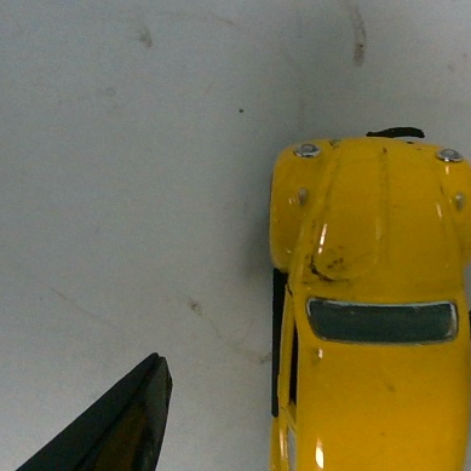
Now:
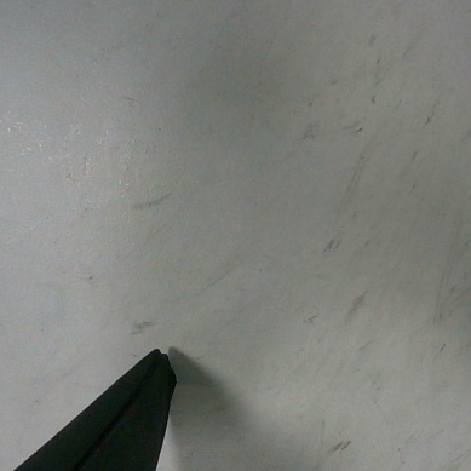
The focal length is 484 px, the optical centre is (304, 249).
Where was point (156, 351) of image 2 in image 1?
on the gripper
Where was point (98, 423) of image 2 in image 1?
on the gripper
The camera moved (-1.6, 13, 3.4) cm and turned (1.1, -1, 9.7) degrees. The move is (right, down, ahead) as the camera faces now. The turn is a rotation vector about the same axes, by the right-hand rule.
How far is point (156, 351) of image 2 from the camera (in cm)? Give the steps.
In image 1: it moves with the camera, so can't triangulate
Estimated depth ≈ 9.1 cm
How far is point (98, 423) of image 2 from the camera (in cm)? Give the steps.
In image 1: it moves with the camera, so can't triangulate
Estimated depth ≈ 7.6 cm
